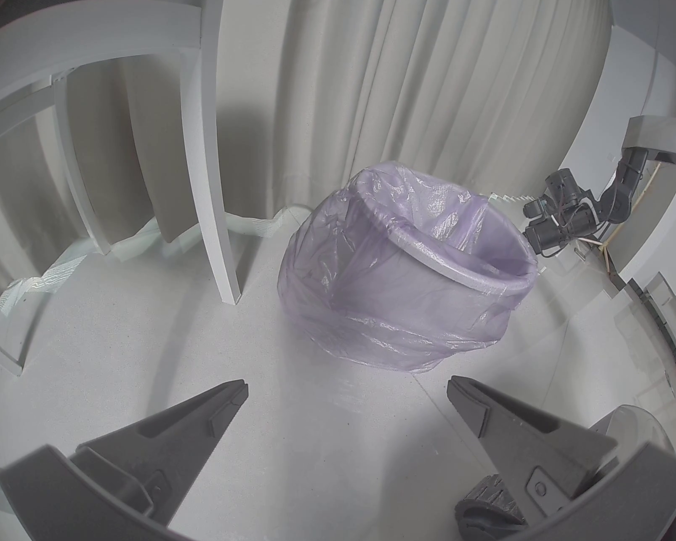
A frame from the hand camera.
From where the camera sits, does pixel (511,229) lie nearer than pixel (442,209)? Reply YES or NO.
YES.
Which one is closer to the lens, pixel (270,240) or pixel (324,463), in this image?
Pixel (324,463).
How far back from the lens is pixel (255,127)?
36.0 cm.
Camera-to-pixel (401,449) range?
24.8 cm.
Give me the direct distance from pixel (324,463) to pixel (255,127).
55.7 cm.
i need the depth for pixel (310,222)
25.3 cm.
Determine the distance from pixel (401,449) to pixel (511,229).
34.5 cm.
